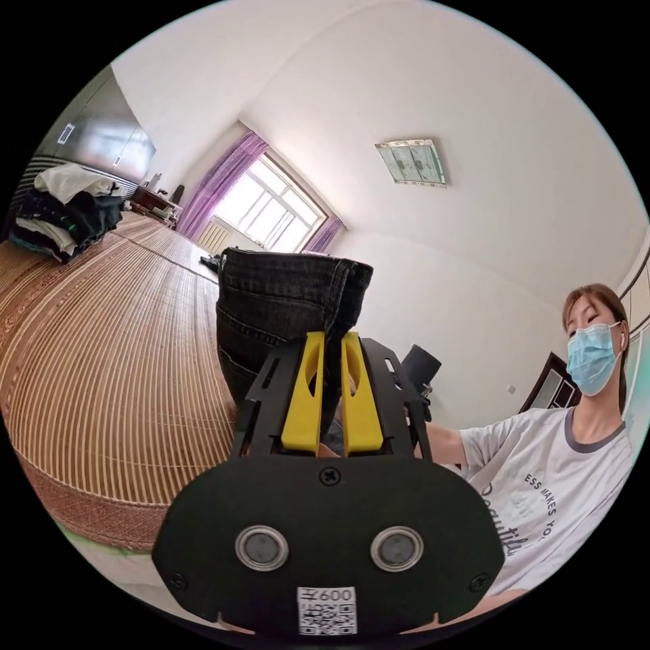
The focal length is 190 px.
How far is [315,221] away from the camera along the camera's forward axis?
6.884 m

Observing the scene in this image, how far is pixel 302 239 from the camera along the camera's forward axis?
696.4 cm
